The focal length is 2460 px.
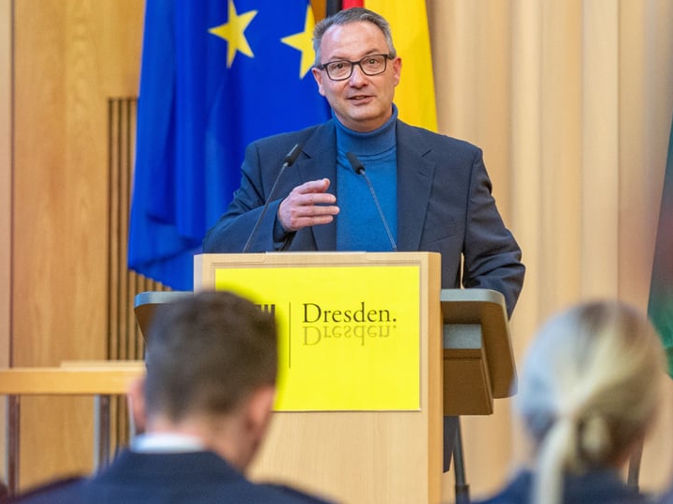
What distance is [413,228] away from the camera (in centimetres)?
774

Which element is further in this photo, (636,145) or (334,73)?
(636,145)

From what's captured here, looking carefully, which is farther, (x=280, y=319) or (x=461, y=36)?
(x=461, y=36)

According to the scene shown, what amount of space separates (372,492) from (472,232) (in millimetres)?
2607

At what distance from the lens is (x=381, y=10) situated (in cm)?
1064

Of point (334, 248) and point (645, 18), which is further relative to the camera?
point (645, 18)

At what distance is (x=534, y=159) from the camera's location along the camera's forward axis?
10789 millimetres

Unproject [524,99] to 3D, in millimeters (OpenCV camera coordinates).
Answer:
(825, -670, 10822)

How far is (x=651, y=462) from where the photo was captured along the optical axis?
10.6 metres

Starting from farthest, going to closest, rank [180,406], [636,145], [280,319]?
[636,145] → [280,319] → [180,406]

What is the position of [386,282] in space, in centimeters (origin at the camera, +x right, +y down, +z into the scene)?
(11, 6, 525)

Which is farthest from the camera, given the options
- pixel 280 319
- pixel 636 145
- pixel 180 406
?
pixel 636 145

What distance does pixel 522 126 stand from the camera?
35.5ft

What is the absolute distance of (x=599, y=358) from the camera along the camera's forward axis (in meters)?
3.35

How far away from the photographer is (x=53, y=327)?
449 inches

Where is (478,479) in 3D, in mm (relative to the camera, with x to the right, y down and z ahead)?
(624, 997, 10772)

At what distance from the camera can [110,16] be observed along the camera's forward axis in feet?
37.7

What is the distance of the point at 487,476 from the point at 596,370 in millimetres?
7475

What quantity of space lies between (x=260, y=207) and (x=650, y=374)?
3795mm

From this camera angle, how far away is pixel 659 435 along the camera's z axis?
10582 mm

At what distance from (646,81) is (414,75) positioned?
1.06 meters

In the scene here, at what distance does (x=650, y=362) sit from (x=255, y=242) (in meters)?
3.17

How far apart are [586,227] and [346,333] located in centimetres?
567
